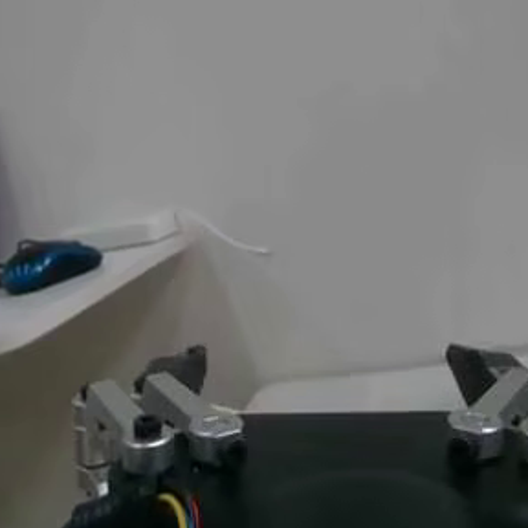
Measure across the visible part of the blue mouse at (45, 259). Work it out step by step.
True span ≈ 7.3 cm
Endpoints: (3, 275), (85, 245)
Span in pixels = √((85 - 3)² + (275 - 245)²) = 87 px
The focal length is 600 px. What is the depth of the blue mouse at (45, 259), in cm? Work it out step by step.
Distance from the camera = focal length · true span / span in pixels = 600 · 7.3 / 87 = 50.3 cm
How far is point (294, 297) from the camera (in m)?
0.718
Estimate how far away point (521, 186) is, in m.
0.644
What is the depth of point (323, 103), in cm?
67.1
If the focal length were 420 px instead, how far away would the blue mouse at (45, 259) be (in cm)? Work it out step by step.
Distance from the camera = focal length · true span / span in pixels = 420 · 7.3 / 87 = 35.2 cm
